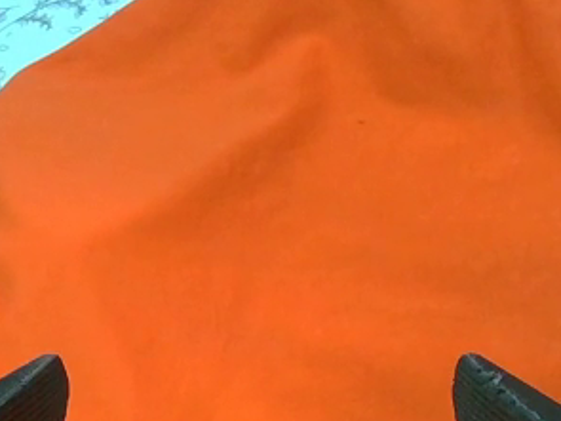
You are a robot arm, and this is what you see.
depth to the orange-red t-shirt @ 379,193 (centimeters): 31.4
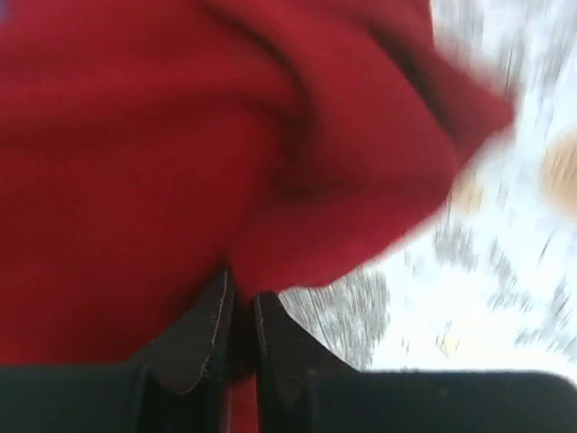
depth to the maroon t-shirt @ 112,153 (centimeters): 16.6
